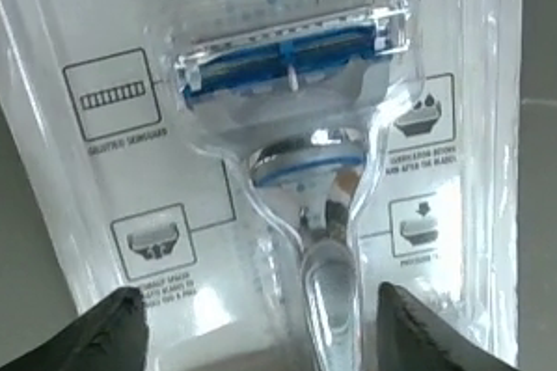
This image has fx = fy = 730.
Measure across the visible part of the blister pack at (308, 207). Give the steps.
Actual size ~ 10.5 cm
Edges: (57, 258), (514, 167)
Size in pixels = sqrt((514 - 57)**2 + (258 - 167)**2) = 466 px
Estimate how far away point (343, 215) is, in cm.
15.1
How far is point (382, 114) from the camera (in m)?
0.15
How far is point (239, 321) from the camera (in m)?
0.17
